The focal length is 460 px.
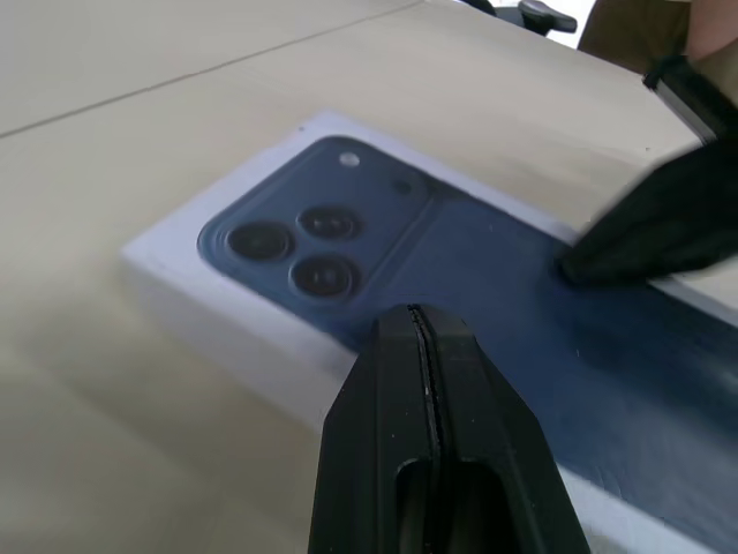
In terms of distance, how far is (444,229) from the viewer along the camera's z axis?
13.8 centimetres

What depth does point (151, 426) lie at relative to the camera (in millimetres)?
103

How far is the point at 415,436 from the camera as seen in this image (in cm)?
6.0

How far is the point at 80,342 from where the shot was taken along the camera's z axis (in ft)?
0.368

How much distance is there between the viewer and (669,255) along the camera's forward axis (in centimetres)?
11.9

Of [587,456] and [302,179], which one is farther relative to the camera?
[302,179]

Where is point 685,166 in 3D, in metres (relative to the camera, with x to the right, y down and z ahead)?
(0.086, -0.030, 0.122)

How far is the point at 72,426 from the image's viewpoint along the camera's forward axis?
0.099 meters

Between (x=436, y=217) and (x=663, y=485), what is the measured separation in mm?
88

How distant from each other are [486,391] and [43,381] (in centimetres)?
10.1

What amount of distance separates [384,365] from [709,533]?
82 mm

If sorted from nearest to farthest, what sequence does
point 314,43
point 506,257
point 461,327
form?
point 461,327 → point 506,257 → point 314,43

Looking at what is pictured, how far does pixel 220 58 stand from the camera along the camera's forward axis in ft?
0.809

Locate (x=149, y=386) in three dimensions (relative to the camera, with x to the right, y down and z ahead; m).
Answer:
(-0.053, 0.026, 0.108)

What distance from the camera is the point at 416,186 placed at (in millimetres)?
147

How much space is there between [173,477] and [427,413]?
0.212ft

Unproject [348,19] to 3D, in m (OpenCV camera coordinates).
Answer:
(-0.017, -0.204, 0.353)

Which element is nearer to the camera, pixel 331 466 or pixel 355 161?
pixel 331 466

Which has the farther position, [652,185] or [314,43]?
[314,43]

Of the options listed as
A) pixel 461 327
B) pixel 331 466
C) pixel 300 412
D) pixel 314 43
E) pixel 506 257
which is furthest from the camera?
pixel 314 43

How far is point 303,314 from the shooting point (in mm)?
108

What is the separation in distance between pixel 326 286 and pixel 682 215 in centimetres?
9.5

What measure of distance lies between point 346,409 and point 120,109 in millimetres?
184
